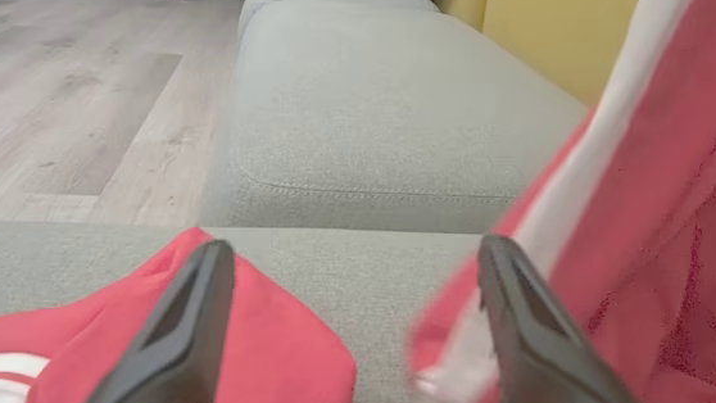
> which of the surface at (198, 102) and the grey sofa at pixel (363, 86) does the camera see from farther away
surface at (198, 102)
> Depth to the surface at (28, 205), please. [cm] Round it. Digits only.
119
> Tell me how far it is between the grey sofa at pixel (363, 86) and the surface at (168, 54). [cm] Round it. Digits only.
171
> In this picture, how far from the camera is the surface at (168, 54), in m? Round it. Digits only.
2.34
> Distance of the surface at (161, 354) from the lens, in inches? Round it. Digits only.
3
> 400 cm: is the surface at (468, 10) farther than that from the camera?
No.
